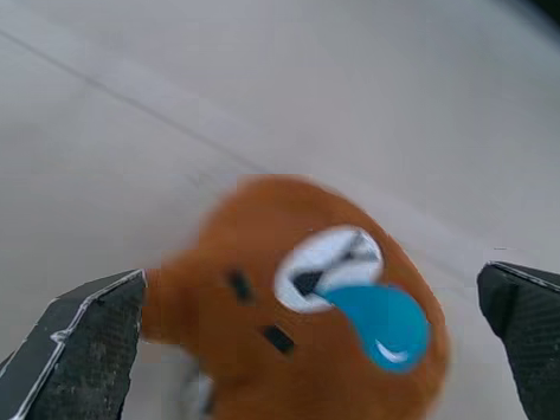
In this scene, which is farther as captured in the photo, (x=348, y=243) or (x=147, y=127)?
(x=147, y=127)

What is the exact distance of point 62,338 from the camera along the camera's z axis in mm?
67

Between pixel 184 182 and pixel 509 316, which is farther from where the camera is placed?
pixel 184 182

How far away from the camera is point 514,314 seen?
9.3cm

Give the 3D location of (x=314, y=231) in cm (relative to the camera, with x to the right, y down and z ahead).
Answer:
(1.1, 0.7, 14.8)

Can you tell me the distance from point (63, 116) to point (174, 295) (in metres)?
0.111

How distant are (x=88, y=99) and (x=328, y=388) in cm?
16.0

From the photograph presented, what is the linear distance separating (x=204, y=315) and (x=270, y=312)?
0.061ft

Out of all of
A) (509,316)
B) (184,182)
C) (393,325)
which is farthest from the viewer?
(184,182)

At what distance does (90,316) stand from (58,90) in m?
0.160

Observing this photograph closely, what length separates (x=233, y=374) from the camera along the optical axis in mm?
126

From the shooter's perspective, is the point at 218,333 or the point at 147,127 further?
the point at 147,127

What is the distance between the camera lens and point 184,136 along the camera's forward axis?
0.691ft

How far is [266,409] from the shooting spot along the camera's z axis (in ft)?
0.397

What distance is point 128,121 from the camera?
0.677ft

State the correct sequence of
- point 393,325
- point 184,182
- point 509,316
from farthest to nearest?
point 184,182 > point 393,325 > point 509,316

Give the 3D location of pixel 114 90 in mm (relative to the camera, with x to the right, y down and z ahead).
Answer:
(-75, -54, 212)

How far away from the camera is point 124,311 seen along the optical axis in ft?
0.298

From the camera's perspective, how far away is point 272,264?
137 millimetres

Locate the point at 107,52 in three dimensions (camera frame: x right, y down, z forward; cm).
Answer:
(-8.2, -7.5, 22.2)

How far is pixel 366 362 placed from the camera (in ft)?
0.426
